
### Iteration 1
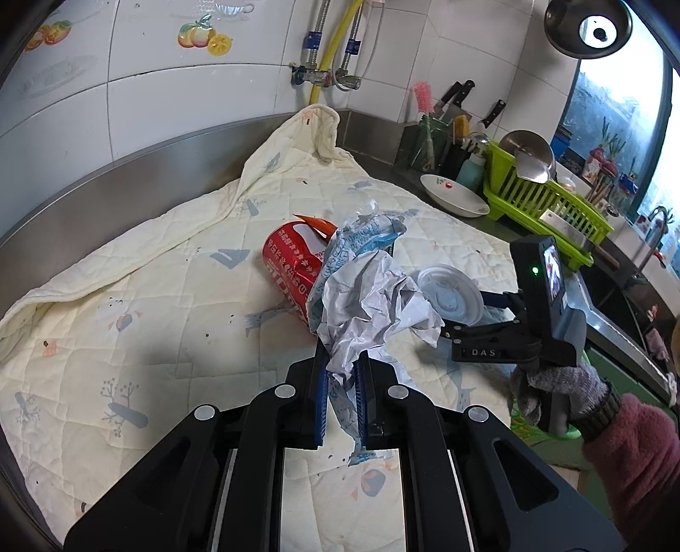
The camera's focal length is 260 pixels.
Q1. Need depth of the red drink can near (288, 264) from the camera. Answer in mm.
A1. About 228 millimeters.


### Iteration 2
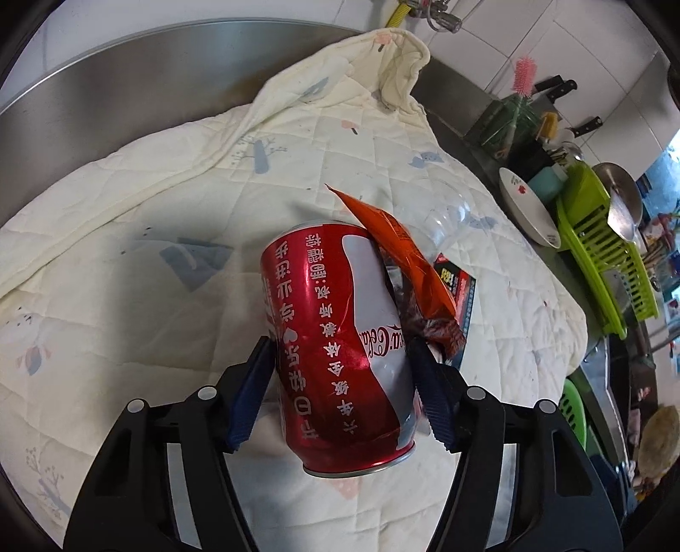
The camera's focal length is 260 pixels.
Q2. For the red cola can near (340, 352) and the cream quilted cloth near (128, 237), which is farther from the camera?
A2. The cream quilted cloth.

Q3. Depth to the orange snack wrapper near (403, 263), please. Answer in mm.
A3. About 110 millimeters.

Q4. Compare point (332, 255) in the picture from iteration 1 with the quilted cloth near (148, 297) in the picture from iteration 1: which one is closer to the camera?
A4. Point (332, 255) in the picture from iteration 1.

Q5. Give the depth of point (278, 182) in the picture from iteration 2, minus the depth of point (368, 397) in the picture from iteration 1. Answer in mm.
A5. 127 millimeters.

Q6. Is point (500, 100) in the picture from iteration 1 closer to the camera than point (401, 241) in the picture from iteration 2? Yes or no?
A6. No.

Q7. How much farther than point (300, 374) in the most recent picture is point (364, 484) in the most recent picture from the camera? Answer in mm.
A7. About 24 millimeters.

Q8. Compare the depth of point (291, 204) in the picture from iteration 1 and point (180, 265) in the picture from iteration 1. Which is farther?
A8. Point (291, 204) in the picture from iteration 1.

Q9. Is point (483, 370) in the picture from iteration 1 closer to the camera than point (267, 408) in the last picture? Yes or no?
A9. No.

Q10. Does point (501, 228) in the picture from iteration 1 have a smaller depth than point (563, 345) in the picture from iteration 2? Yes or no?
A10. No.

